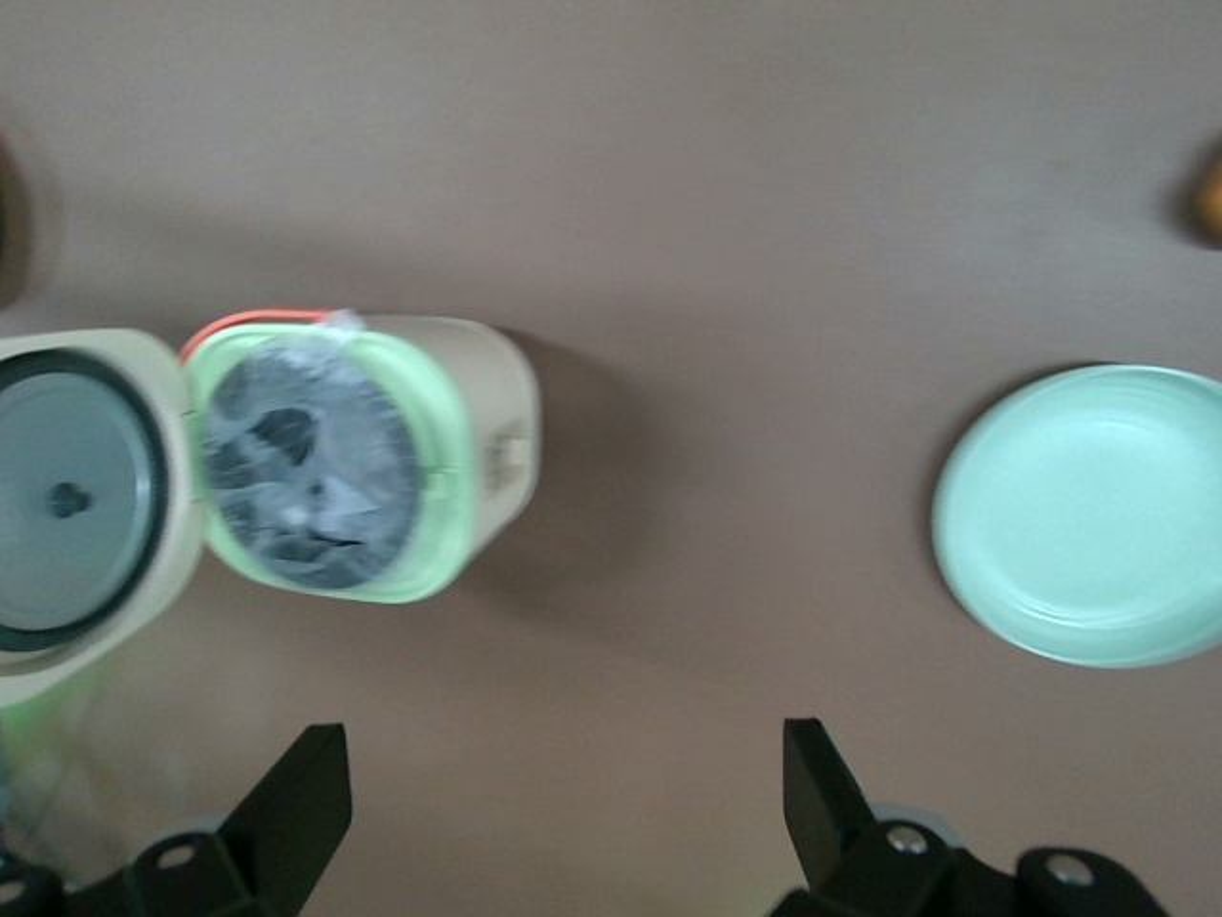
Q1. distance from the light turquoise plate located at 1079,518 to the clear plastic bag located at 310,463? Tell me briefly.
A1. That's roughly 47.7 centimeters.

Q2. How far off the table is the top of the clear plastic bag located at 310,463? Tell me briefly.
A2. Its top is 19.0 centimeters up.

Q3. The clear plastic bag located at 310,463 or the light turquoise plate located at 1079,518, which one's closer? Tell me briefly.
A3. The clear plastic bag, it seems.

